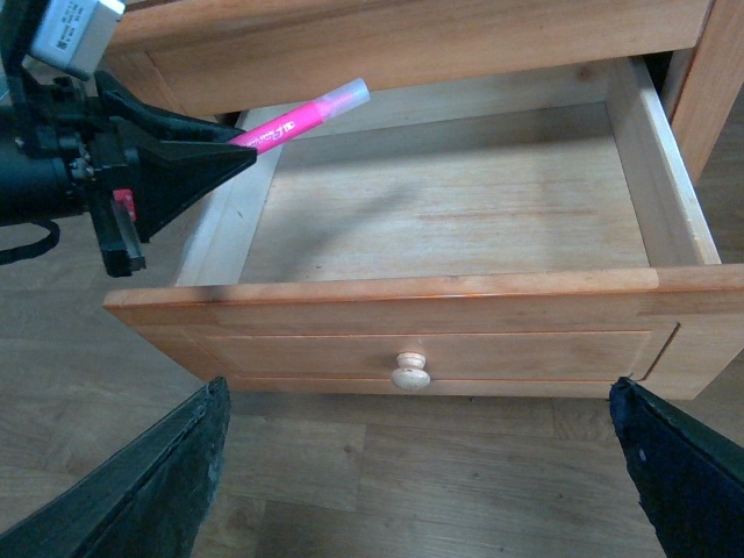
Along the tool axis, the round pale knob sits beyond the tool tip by 0.14 m.
